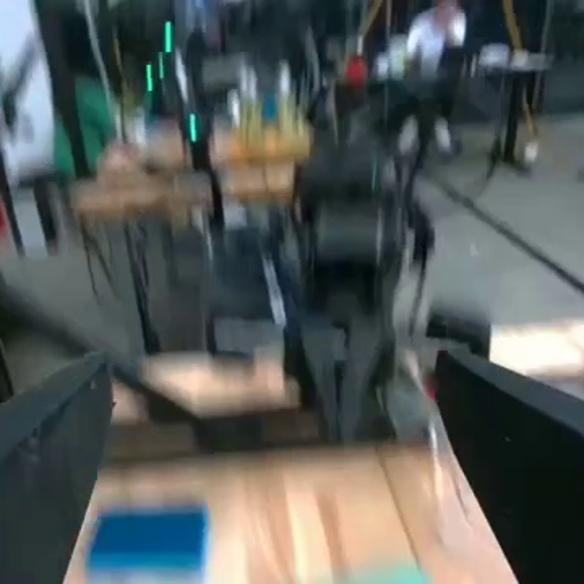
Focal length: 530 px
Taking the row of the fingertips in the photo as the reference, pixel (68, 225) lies above it.
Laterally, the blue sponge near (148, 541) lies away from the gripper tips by 3.6 inches left.
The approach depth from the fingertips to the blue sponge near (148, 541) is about 10.4 inches.
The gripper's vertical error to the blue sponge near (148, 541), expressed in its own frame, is 12.4 inches down.
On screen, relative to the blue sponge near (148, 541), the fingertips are higher.
